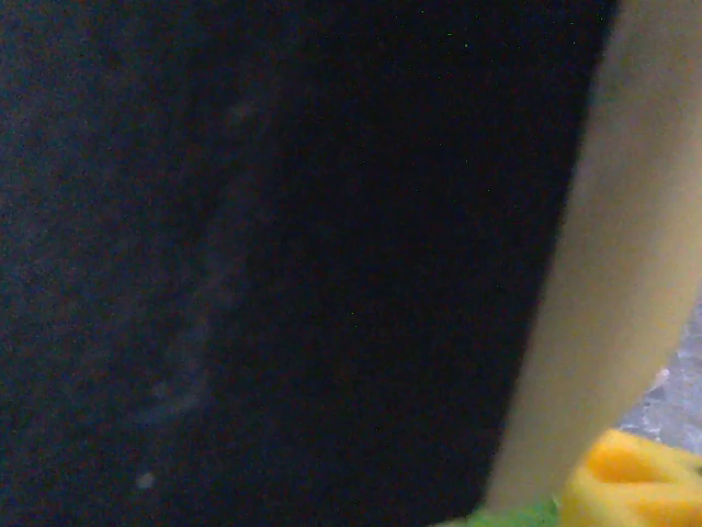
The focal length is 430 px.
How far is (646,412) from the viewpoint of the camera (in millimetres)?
211

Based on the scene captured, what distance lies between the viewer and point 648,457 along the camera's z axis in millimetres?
67

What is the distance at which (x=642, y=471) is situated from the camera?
0.07 m
